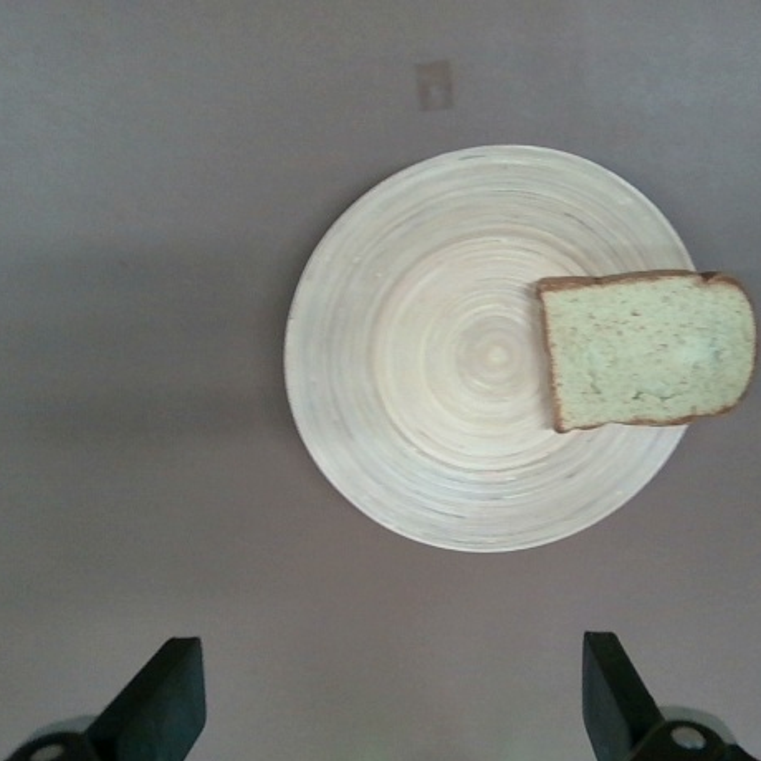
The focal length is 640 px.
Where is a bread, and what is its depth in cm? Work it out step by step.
Pixel: (654, 346)
Edge pixels: (549, 355), (755, 341)
Span in pixels = √((755 - 549)² + (355 - 341)²) = 206 px
Physical span ≈ 13.8 cm
Depth = focal length · physical span / span in pixels = 640 · 13.8 / 206 = 42.9 cm
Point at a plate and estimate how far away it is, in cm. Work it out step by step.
Pixel: (419, 368)
Edge pixels: (476, 550), (496, 146)
Span in pixels = √((496 - 476)² + (550 - 146)²) = 404 px
Physical span ≈ 29.8 cm
Depth = focal length · physical span / span in pixels = 640 · 29.8 / 404 = 47.2 cm
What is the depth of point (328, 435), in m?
0.475
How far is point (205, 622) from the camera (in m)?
0.568
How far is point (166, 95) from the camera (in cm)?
42.1
